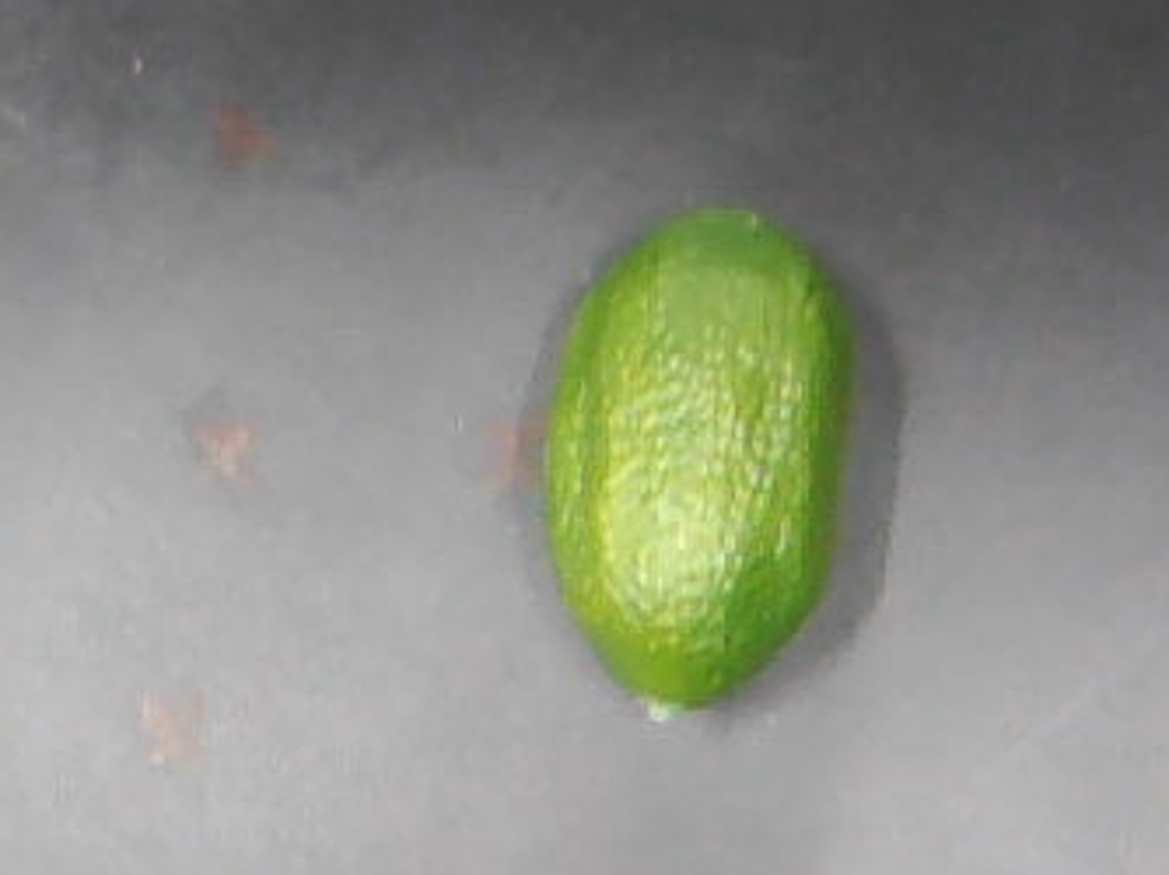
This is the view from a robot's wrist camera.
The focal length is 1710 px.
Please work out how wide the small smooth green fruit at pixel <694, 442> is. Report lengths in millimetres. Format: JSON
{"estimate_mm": 48}

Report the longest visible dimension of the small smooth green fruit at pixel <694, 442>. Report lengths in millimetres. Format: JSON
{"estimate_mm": 81}

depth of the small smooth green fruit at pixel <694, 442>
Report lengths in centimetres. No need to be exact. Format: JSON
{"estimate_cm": 26}

